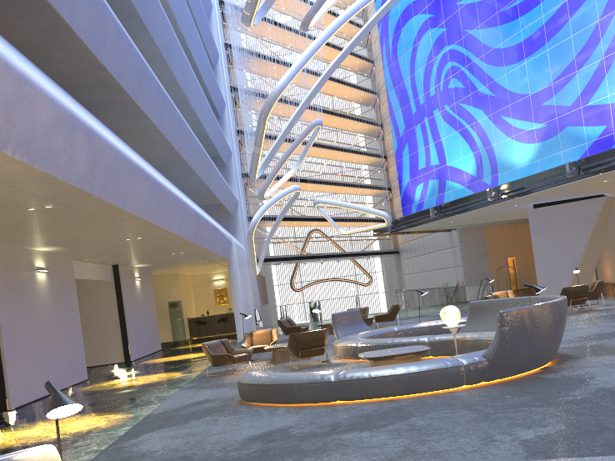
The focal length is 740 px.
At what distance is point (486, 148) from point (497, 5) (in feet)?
19.1

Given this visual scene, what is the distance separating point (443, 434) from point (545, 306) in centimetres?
401

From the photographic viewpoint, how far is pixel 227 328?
37.9m

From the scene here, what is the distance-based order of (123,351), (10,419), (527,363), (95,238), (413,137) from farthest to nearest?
(413,137), (123,351), (95,238), (10,419), (527,363)

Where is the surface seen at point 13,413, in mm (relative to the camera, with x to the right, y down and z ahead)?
(-5764, 3574, 14163)

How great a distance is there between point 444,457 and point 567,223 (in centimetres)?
2770

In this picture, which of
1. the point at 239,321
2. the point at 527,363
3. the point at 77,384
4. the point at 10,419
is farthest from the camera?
the point at 239,321

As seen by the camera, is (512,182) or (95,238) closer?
(95,238)

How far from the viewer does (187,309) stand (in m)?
39.4

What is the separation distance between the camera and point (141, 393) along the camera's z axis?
48.1 ft

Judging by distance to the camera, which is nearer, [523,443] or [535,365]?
[523,443]

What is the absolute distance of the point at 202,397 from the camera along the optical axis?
12.7 meters

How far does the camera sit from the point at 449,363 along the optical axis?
390 inches

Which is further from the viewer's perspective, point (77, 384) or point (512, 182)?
point (512, 182)

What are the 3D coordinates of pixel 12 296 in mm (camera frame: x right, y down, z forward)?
(-6310, 1404, 15605)

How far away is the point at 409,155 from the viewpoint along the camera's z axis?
39.7 metres

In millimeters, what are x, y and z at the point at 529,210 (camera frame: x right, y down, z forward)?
(9822, -862, 33029)

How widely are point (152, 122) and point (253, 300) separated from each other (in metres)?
22.7

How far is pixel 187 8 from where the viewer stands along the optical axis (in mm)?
26004

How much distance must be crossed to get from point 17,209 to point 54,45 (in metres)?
3.93

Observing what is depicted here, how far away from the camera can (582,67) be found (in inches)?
1042

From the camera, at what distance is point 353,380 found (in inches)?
389

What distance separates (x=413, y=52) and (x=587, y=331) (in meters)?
25.3
